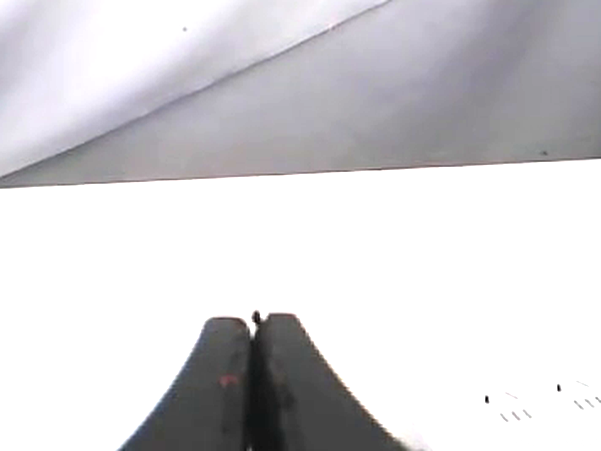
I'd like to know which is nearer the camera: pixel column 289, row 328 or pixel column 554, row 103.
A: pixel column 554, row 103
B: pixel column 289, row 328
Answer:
B: pixel column 289, row 328
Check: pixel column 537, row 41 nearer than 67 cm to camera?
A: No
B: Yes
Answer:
A: No
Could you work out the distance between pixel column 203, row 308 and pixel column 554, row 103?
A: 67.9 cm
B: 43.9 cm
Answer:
A: 67.9 cm
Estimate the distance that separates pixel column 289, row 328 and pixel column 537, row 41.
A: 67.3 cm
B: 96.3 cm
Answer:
B: 96.3 cm
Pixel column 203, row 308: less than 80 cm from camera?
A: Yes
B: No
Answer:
A: Yes
